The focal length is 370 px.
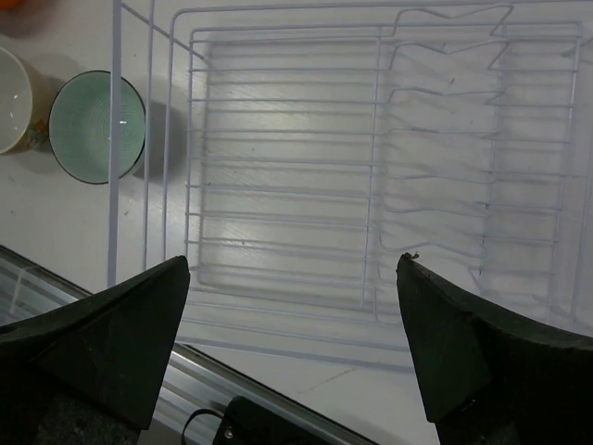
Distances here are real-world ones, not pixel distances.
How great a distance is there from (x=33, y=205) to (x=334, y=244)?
0.375m

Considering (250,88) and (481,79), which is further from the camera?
(250,88)

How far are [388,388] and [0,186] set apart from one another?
0.525m

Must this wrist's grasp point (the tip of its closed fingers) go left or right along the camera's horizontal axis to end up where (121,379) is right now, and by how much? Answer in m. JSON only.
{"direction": "left", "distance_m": 0.044}

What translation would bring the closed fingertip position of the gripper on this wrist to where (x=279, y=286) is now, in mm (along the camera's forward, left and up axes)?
(246, 21, -52)

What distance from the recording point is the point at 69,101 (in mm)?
375

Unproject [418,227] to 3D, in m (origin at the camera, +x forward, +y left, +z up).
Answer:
(0.365, -0.115, -0.007)

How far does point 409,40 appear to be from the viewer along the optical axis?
35.6 centimetres

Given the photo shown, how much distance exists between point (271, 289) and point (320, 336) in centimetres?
7.2

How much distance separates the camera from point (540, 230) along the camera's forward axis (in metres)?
0.345

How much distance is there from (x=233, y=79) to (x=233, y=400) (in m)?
0.355

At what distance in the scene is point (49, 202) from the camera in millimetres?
442

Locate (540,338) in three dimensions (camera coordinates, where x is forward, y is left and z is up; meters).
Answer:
(0.071, -0.047, -0.023)

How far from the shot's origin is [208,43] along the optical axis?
39.3 centimetres

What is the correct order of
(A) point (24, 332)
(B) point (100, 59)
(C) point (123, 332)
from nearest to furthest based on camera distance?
(A) point (24, 332), (C) point (123, 332), (B) point (100, 59)

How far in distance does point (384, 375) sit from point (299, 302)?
0.116m

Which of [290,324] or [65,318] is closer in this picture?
[65,318]

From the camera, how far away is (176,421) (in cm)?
42.7

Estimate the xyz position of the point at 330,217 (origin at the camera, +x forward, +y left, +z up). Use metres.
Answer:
(0.381, -0.028, 0.003)

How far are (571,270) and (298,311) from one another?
26.9 cm

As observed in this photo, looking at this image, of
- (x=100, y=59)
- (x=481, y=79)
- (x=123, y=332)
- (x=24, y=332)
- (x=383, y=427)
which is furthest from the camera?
(x=100, y=59)

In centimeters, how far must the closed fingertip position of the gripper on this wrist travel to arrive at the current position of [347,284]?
24.3

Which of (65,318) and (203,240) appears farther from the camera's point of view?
(203,240)

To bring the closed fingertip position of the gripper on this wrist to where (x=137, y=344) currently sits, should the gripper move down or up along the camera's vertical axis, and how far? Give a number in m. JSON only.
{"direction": "down", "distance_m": 0.018}

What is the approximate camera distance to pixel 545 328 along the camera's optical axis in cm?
8.1

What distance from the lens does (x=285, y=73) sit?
380mm

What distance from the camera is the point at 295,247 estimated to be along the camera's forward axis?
0.390 m
